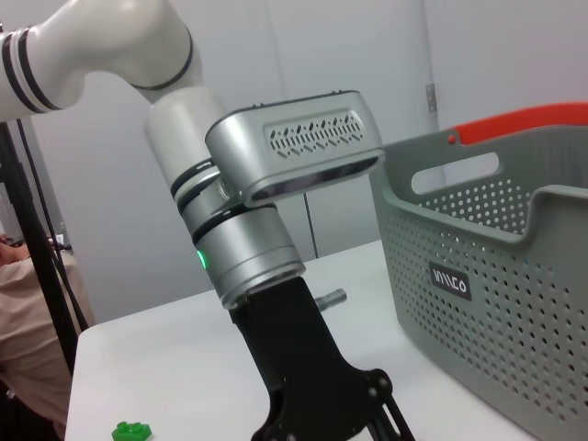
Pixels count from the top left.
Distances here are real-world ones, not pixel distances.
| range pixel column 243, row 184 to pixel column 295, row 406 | 14cm |
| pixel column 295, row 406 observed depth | 33cm |
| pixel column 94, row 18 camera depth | 40cm |
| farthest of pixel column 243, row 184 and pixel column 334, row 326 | Pixel column 334, row 326 |
